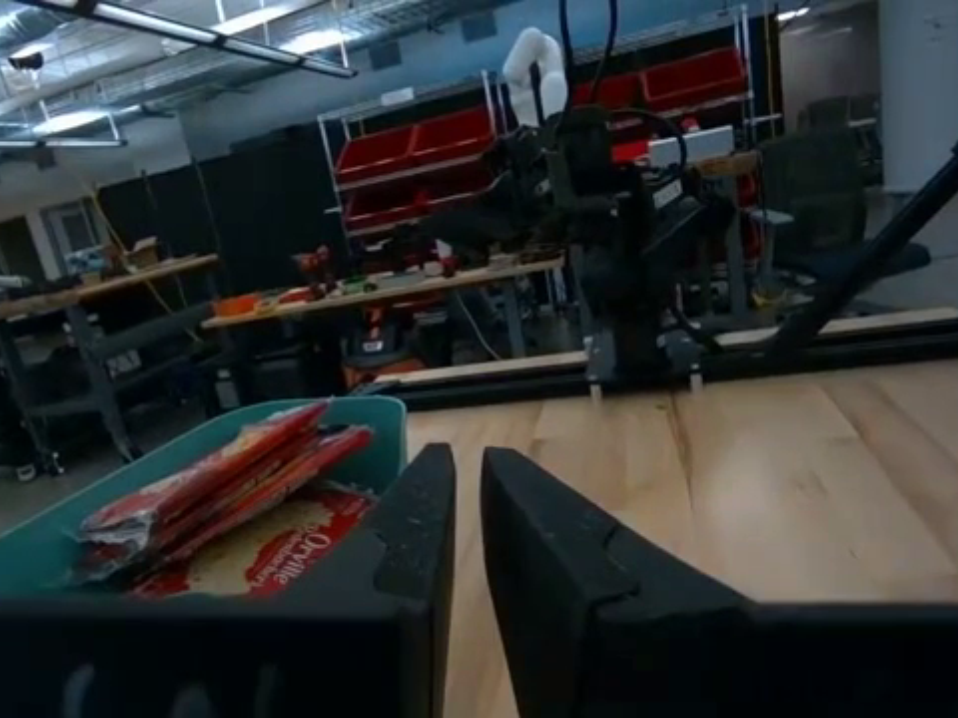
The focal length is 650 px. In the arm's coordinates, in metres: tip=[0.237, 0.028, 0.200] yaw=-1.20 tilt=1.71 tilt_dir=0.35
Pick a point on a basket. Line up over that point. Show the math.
Basket: pixel (12, 563)
Spot straight below the gripper: below the image
Gap right in the image ≈ -0.274 m
Gap up in the image ≈ 0.245 m
Image right, in the arm's axes = (cos(yaw), sin(yaw)) = (cos(-1.20), sin(-1.20)) = (0.362, -0.932)
Image up, in the arm's axes = (-sin(yaw), cos(yaw)) = (0.932, 0.362)
Move = gap right · image right + gap up · image up = -0.274 · (0.362, -0.932) + 0.245 · (0.932, 0.362) = (0.129, 0.344) m
New position = tip + move = (0.237, 0.028) + (0.129, 0.344) = (0.366, 0.372) m
Length of the move = √(0.129² + 0.344²) = 0.367 m
Already lined up (within 0.02 m)? 0.367 ≥ 0.02, so no
